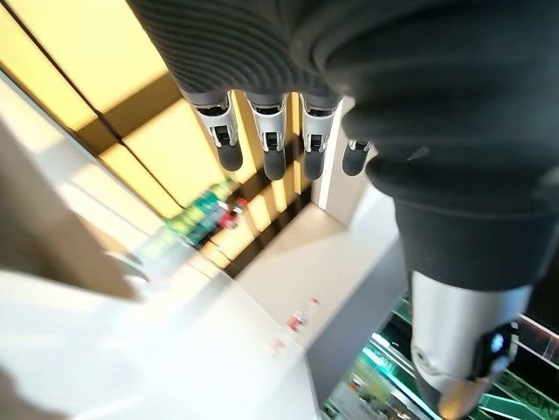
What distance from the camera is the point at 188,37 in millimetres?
70

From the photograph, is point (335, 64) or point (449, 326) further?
point (449, 326)

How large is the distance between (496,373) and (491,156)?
0.316ft

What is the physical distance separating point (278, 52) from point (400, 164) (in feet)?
0.142

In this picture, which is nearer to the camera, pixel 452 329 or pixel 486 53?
pixel 486 53

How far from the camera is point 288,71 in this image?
0.262ft

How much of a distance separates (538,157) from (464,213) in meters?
0.017

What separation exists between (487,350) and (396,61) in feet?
0.328

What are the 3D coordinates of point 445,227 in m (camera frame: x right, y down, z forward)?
(0.042, 0.000, 0.072)

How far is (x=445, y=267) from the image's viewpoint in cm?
8.1

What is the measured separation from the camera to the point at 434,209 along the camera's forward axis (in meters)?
0.069

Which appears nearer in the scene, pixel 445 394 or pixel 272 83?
pixel 272 83

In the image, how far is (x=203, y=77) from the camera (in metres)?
0.084

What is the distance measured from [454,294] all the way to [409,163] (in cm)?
4.6

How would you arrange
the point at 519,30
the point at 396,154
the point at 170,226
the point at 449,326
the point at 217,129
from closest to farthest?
the point at 519,30
the point at 396,154
the point at 449,326
the point at 217,129
the point at 170,226

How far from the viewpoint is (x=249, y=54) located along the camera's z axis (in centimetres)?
7.3

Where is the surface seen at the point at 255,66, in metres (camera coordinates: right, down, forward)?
(-0.008, -0.045, 0.077)

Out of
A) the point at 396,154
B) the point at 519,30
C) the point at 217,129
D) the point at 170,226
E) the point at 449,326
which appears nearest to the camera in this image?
the point at 519,30

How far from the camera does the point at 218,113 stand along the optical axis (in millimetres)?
120

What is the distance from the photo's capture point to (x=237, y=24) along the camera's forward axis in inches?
2.57

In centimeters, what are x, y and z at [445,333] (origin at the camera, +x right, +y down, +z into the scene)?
(5.7, 3.9, 9.8)

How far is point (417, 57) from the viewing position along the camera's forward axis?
0.164 feet
